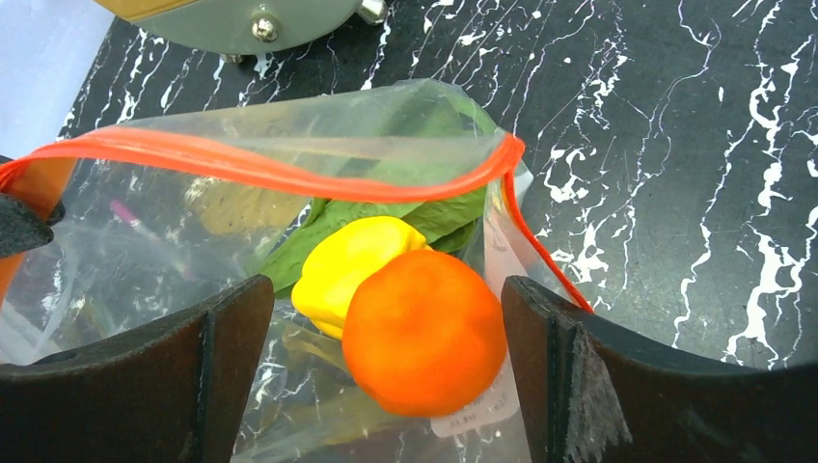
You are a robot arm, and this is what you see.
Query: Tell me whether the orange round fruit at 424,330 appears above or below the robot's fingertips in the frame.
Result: below
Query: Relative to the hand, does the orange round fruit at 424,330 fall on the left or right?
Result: right
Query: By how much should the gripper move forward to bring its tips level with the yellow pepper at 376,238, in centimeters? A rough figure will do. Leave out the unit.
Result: 7
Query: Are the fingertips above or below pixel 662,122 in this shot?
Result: below
